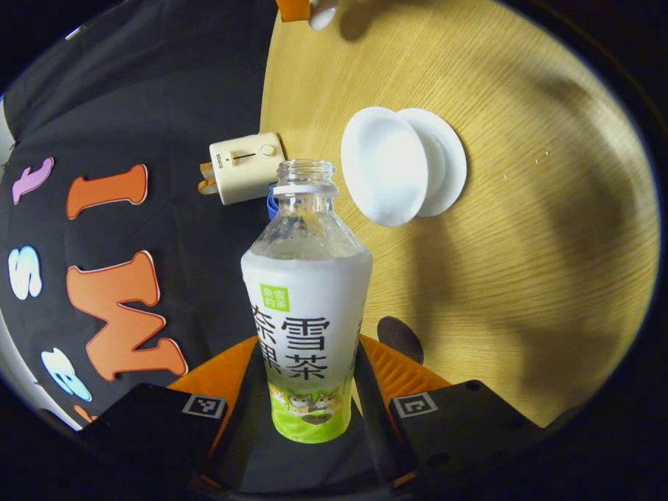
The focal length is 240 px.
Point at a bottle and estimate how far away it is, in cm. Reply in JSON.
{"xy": [307, 258], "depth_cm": 8.7}
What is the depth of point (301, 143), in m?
0.436
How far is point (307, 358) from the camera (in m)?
0.094
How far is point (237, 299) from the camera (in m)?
0.577
